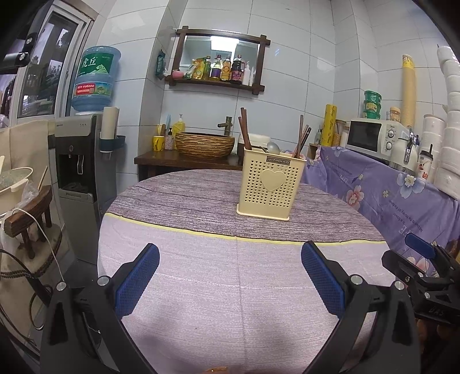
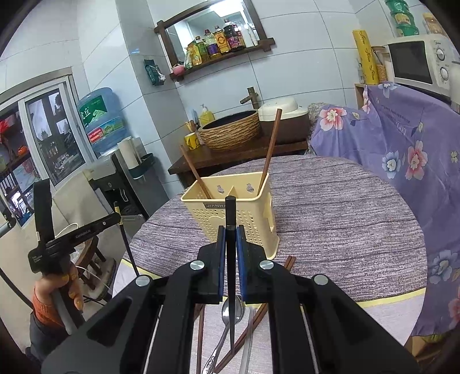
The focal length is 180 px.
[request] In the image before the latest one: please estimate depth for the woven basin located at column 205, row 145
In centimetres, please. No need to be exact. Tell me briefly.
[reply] Approximately 95 cm.
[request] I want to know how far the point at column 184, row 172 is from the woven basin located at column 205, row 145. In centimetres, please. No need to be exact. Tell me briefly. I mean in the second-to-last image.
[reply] Around 31 cm, point to point.
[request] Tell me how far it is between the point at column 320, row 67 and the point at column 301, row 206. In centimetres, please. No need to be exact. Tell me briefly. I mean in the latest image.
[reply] Roughly 104 cm.
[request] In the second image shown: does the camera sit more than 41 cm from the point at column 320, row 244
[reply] nope
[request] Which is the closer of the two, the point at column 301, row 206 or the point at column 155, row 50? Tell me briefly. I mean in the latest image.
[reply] Closer: the point at column 301, row 206
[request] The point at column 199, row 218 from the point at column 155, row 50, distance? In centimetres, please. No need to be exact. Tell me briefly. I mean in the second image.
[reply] Roughly 130 cm in a straight line.
